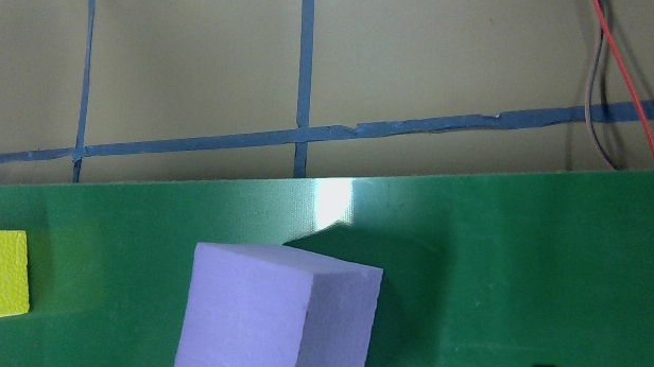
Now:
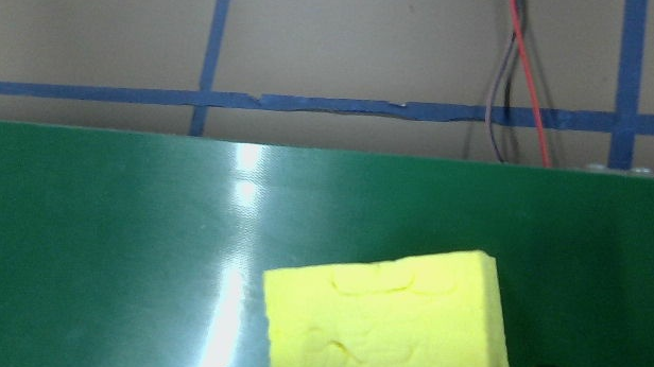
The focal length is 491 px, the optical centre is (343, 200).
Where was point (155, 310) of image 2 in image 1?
hidden
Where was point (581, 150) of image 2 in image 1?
out of view
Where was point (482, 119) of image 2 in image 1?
[581, 119]
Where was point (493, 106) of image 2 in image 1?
[591, 106]
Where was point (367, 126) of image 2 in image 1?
[464, 141]
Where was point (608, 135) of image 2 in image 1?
out of view
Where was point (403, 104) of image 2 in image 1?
[497, 115]
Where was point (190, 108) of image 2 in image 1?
[292, 146]
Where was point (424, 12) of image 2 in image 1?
[505, 23]
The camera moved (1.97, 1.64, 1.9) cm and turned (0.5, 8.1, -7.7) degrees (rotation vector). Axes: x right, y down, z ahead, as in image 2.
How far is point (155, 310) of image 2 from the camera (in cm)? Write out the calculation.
Match in image 1: hidden, so can't triangulate
Depth by eye ≈ 21.7 cm
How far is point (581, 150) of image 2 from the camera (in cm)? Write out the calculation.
Match in image 1: out of view, so can't triangulate
Depth by eye ≈ 23.4 cm
